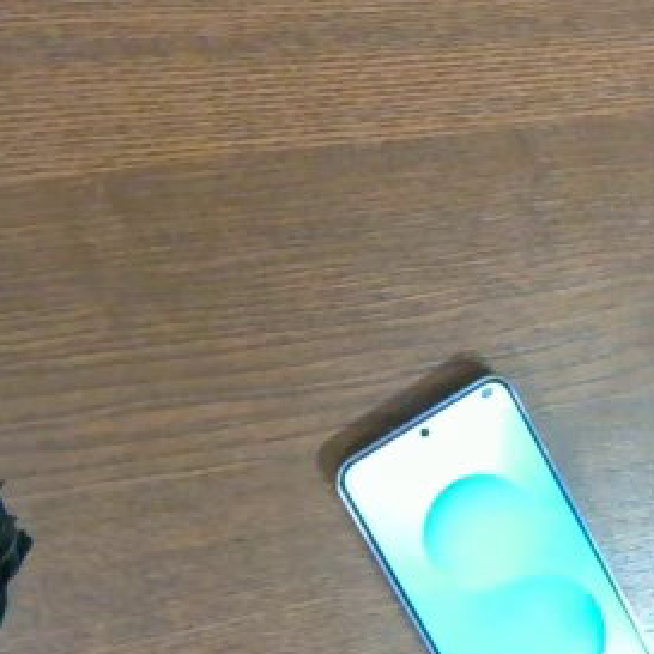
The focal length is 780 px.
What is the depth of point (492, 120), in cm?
28.3
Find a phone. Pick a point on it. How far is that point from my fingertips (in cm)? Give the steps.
Where the fingertips would meet: at (375, 516), depth ≈ 9.5 cm
Phone: at (453, 492), depth ≈ 27.1 cm
Ahead = object depth - fingertip depth = 27.1 - 9.5 = 17.6 cm
Right of the fingertips ≈ 2.6 cm
Down from the fingertips ≈ 5.4 cm
Straight-line distance = √(ahead² + right² + down²) = √(17.6² + 2.6² + 5.4²) = 18.6 cm
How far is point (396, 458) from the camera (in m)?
0.27
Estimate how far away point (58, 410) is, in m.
0.25
